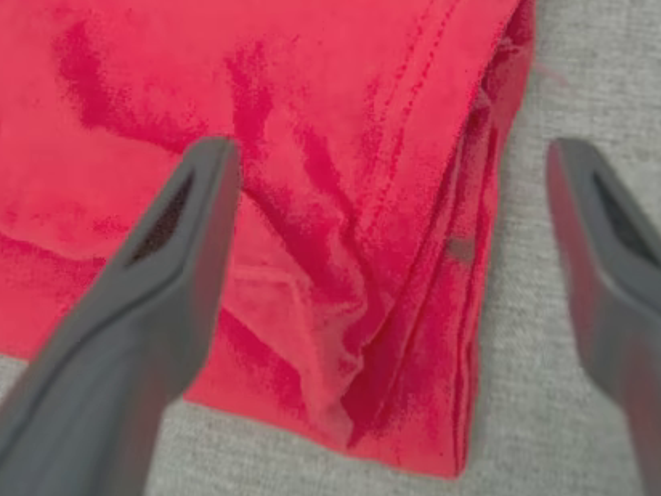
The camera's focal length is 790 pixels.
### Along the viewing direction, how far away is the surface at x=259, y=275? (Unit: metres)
0.172 metres.

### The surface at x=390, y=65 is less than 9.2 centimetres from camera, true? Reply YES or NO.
NO.

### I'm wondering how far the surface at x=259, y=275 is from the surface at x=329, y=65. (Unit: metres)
0.049 metres.

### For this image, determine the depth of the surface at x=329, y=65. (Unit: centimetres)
17.2 centimetres.

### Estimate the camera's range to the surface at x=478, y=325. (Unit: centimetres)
18.2 centimetres.

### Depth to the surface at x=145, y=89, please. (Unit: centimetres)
18.9 centimetres.

